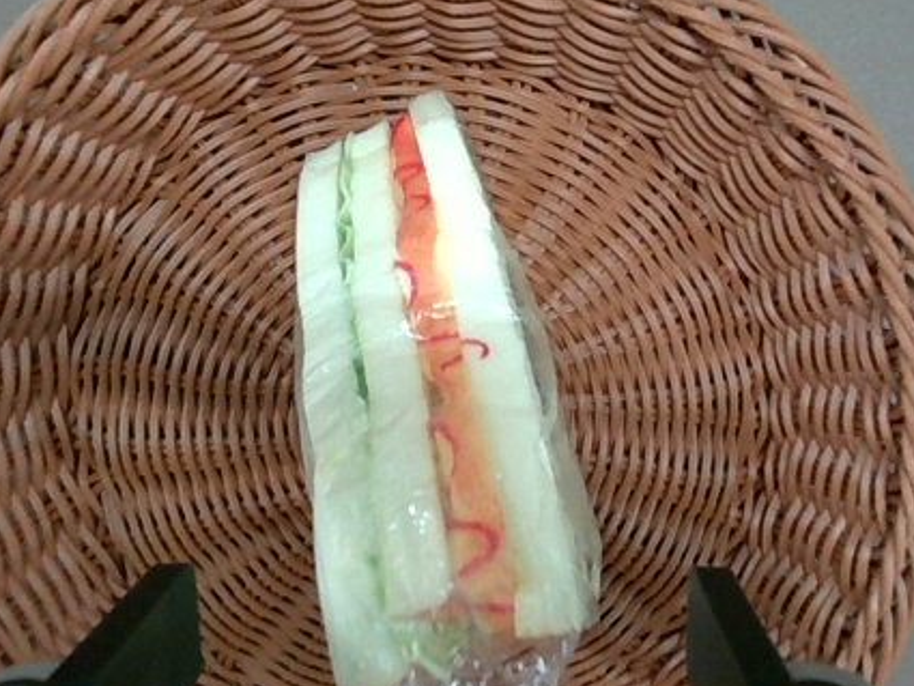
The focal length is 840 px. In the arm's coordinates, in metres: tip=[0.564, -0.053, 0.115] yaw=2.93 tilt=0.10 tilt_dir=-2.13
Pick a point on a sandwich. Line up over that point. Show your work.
Sandwich: pixel (431, 435)
Spot straight below the gripper: (449, 581)
Offset right in the picture ≈ -0.002 m
Offset up in the picture ≈ 0.029 m
Picture right, in the arm's axes = (cos(yaw), sin(yaw)) = (cos(2.93), sin(2.93)) = (-0.978, 0.210)
Picture up, in the arm's axes = (-sin(yaw), cos(yaw)) = (-0.210, -0.978)
Move = offset right × picture right + offset up × picture up = -0.002 × (-0.978, 0.210) + 0.029 × (-0.210, -0.978) = (-0.004, -0.029) m
Goal = tip + move = (0.564, -0.053) + (-0.004, -0.029) = (0.560, -0.082) m
Distance to move = √((-0.004)² + (-0.029)²) = 0.029 m
Lined up before the move (within 0.02 m)? 0.029 ≥ 0.02, so no
